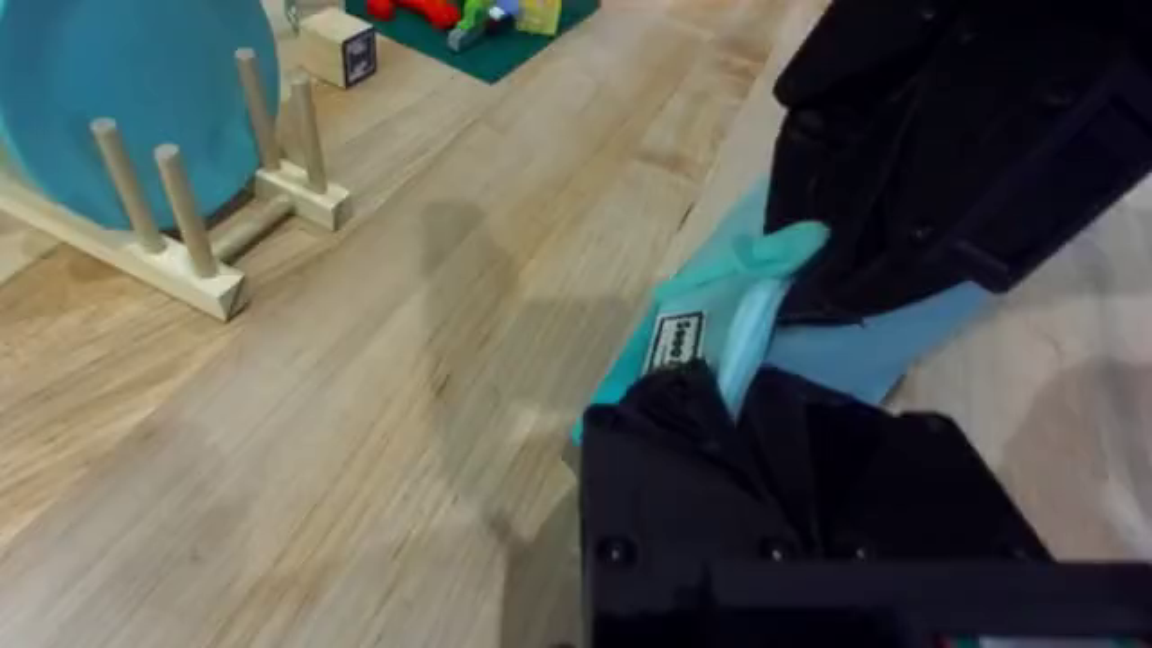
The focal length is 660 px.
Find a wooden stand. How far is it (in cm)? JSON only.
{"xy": [123, 177], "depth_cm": 23.4}
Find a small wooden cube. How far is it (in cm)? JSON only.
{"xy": [339, 49], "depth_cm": 36.3}
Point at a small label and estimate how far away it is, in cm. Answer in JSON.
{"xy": [679, 342], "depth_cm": 20.9}
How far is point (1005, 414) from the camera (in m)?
0.312
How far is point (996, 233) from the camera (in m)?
0.144
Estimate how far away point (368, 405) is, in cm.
25.3
